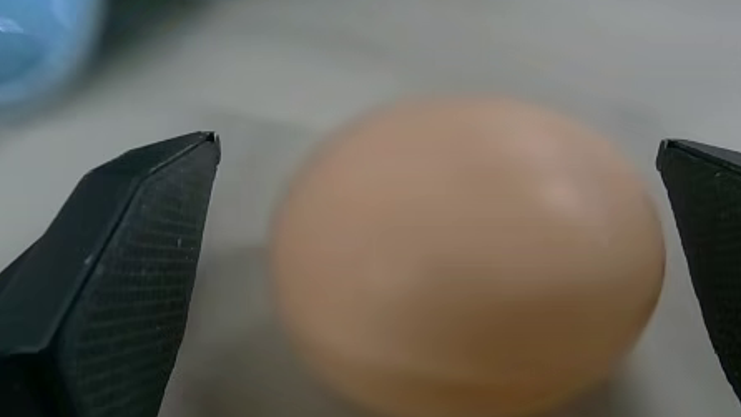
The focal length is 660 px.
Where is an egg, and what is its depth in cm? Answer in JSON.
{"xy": [467, 246], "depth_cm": 7.6}
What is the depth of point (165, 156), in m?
0.082
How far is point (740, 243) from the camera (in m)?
0.078
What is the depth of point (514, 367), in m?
0.074
